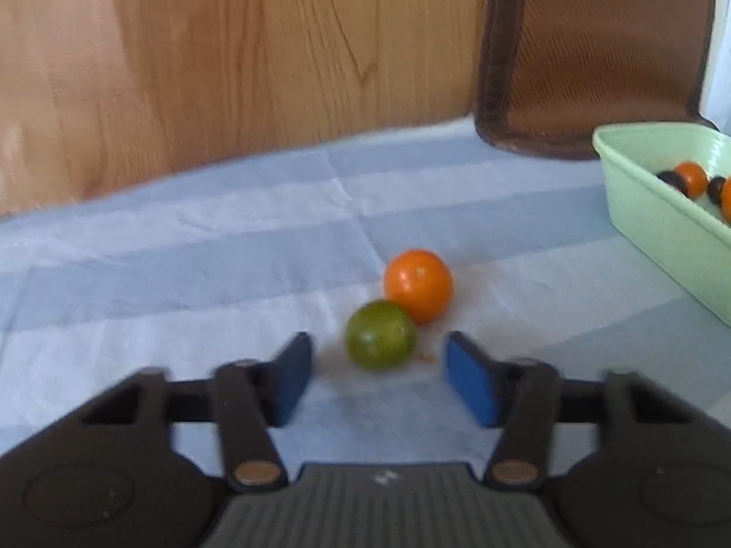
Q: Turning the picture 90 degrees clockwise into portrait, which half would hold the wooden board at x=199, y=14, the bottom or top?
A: top
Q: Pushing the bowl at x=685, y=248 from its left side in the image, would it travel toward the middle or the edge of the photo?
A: the edge
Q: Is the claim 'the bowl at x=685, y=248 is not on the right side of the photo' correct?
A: no
